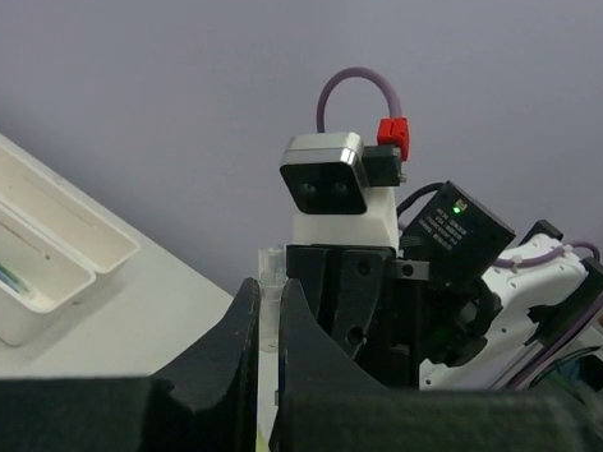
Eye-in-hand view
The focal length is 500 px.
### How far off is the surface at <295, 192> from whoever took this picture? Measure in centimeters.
26.4 centimeters

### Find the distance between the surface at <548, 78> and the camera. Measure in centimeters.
65.6 centimeters

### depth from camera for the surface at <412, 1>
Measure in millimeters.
656 millimeters

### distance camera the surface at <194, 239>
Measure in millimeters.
807 millimeters

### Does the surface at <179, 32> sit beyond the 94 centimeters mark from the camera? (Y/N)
N

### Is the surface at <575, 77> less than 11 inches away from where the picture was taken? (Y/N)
N

